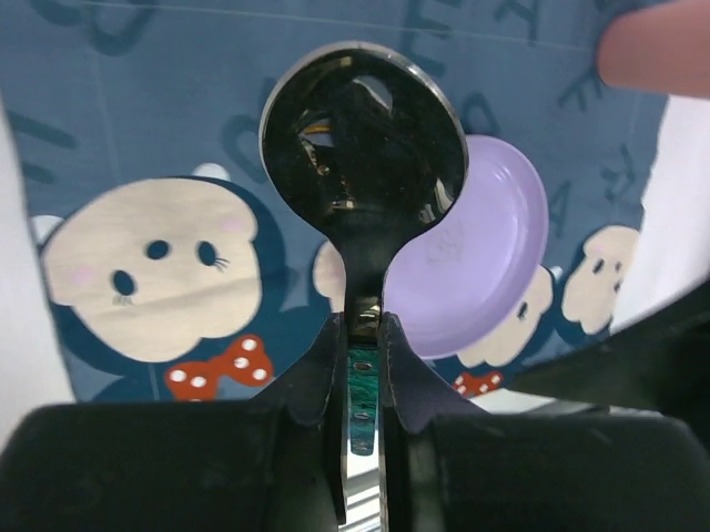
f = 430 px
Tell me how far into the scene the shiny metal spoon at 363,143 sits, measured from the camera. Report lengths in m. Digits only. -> 0.108
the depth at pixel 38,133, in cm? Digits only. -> 23.7
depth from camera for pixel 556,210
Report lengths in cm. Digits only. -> 43.8
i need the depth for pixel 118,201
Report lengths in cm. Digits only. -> 26.5
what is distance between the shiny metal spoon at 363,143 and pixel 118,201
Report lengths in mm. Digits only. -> 217
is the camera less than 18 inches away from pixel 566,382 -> yes
